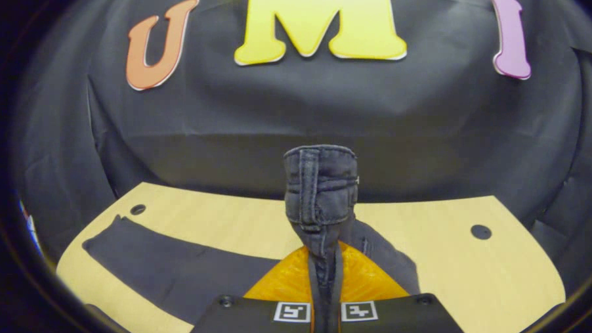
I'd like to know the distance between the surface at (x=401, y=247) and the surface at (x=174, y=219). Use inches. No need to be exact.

19 inches.

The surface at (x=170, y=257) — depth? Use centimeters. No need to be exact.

32 centimeters.

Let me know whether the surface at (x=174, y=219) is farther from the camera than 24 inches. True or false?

False.

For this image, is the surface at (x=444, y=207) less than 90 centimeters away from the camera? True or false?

True.

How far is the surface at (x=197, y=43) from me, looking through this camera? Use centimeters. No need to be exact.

40 centimeters.

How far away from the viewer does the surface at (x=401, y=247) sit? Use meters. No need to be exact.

0.31 meters.

